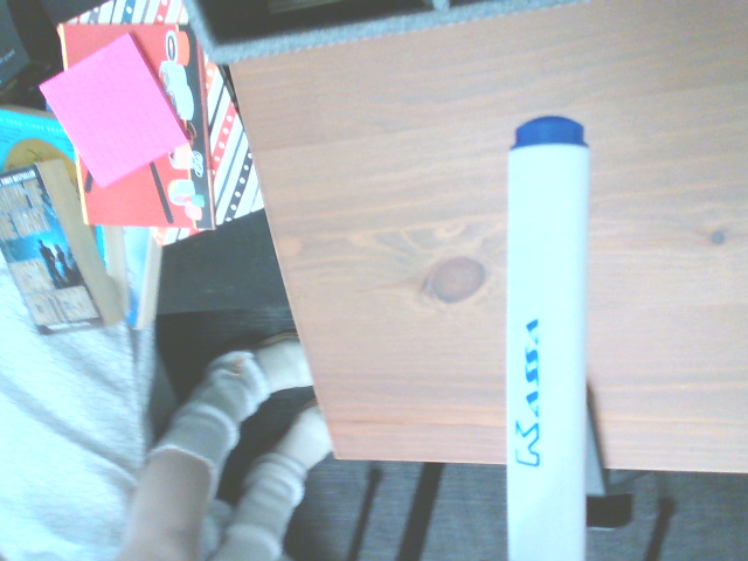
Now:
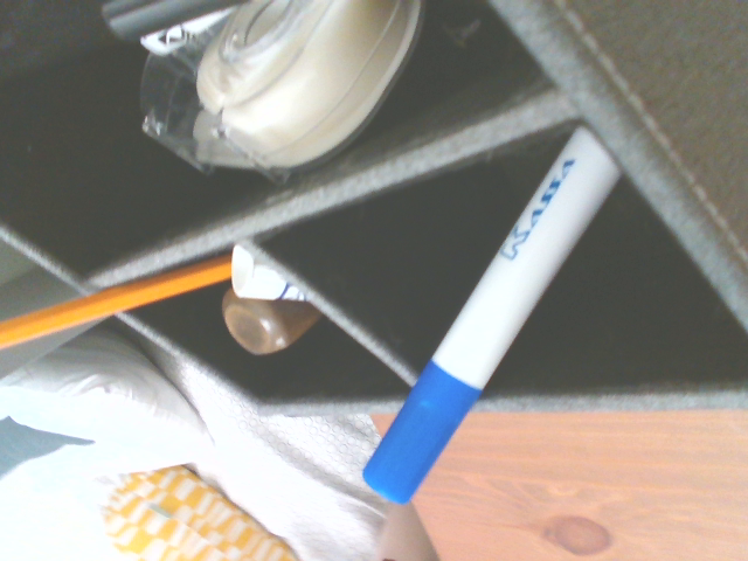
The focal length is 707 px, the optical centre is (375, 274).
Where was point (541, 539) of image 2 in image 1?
[415, 293]
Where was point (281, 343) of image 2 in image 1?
out of view
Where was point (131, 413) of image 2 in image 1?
out of view
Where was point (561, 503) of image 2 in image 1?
[445, 245]
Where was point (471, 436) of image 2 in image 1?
[372, 186]
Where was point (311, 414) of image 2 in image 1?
[293, 52]
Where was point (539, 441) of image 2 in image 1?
[440, 178]
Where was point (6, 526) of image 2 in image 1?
out of view
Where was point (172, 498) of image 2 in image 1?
out of view
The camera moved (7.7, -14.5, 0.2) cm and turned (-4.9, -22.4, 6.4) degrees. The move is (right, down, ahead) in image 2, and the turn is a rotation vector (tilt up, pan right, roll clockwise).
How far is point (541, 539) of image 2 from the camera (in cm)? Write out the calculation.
Same point in image 1: (415, 293)
Lens distortion: small
Corrected for the turn = (415, 293) rotated by (4.9, 22.4, -6.4) degrees = (713, 209)
Parallax in y = 209 - 539 = -330 px
Pixels from centre = 209 - 274 = -65 px
Depth = (focal length * move down - pixels from centre * move ahead) / parallax = (707 * (-14.5) - (-65) * 0.2) / (-330) = (-10251.5 - (-13)) / (-330) = -10238.5 / (-330) = 31.0 cm
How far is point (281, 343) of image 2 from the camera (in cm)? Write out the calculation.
Same point in image 1: out of view, so can't triangulate
Depth by eye ≈ 22.4 cm
